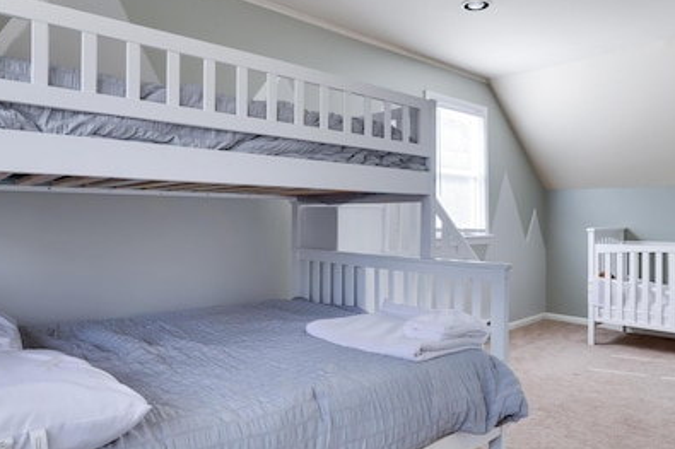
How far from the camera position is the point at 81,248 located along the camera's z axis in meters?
2.24

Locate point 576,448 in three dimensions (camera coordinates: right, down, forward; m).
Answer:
(1.06, 1.00, 2.21)

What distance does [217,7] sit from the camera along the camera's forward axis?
270cm

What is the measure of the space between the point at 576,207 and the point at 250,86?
3.58 metres

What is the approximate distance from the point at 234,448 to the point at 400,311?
3.46 feet

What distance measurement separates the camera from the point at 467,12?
3030 mm

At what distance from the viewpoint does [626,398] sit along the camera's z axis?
2828mm

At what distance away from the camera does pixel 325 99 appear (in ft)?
5.79

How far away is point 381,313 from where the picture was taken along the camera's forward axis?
203cm

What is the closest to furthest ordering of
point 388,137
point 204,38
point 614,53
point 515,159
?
point 388,137 < point 204,38 < point 614,53 < point 515,159

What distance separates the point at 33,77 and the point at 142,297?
1.45m

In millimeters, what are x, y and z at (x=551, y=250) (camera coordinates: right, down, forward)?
(2141, 259, 5013)

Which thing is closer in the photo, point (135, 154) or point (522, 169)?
point (135, 154)

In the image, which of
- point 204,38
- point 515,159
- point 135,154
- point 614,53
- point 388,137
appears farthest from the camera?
point 515,159

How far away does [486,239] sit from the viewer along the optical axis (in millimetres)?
4271

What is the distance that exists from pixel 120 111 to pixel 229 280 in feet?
5.16

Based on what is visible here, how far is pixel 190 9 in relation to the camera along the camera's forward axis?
2596 millimetres

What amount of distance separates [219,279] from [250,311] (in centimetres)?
40

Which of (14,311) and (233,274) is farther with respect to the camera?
(233,274)

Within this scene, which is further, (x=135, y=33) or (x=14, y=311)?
(x=14, y=311)

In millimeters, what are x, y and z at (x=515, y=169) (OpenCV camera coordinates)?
(1669, -512, 4702)

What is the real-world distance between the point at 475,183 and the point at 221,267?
8.19 feet

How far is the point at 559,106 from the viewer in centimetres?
424
